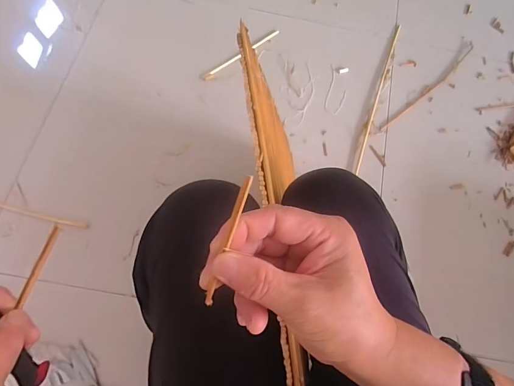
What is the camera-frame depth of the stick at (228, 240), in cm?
18.0
